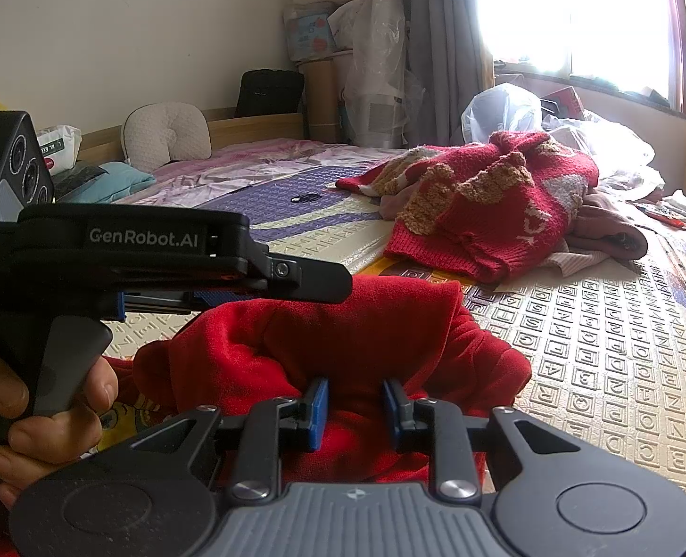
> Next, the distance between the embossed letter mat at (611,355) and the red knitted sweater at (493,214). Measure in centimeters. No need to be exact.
21
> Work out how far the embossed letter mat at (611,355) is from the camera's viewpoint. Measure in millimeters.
201
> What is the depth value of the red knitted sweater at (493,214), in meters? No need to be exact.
0.37
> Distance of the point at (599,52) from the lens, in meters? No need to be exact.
1.38
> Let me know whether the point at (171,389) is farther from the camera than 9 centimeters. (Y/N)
Y
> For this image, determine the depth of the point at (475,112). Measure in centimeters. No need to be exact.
108
